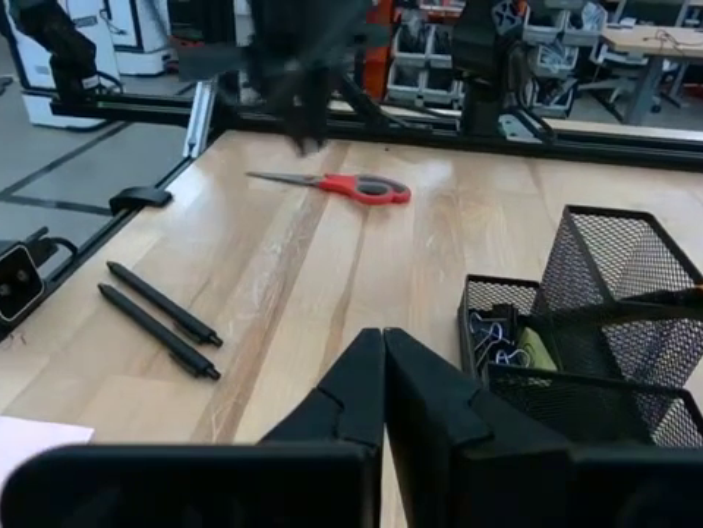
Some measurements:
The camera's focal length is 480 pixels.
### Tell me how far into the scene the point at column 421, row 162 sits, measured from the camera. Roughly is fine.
From the viewpoint of this photo, the point at column 421, row 162 is 0.62 meters away.

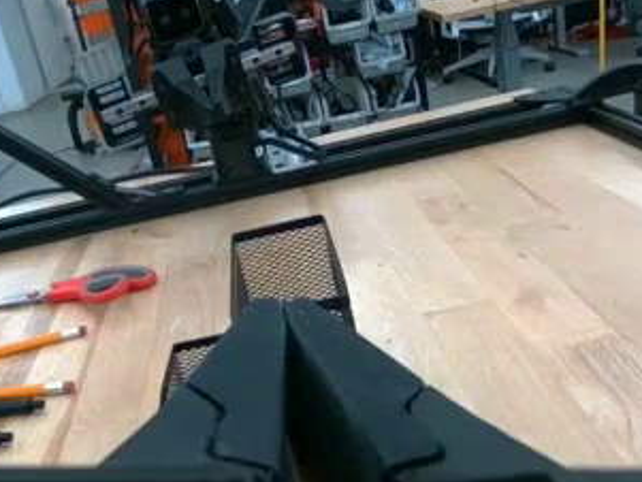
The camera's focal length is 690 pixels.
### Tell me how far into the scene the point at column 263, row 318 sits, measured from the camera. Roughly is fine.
From the viewpoint of this photo, the point at column 263, row 318 is 0.10 meters away.

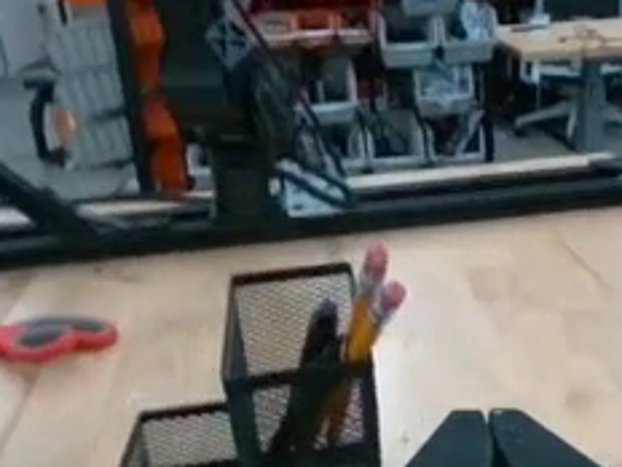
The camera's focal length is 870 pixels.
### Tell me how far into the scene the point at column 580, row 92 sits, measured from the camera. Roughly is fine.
From the viewpoint of this photo, the point at column 580, row 92 is 2.56 meters away.

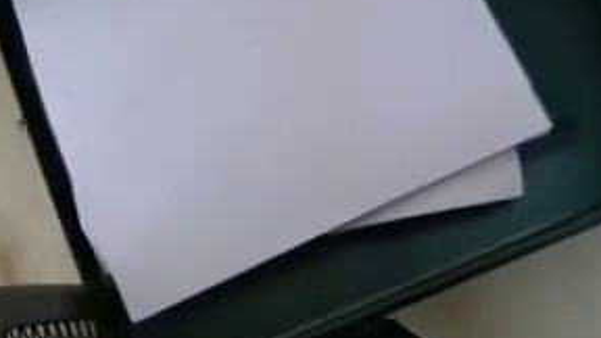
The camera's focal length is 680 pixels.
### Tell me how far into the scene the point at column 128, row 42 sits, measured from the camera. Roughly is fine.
From the viewpoint of this photo, the point at column 128, row 42 is 0.12 meters away.

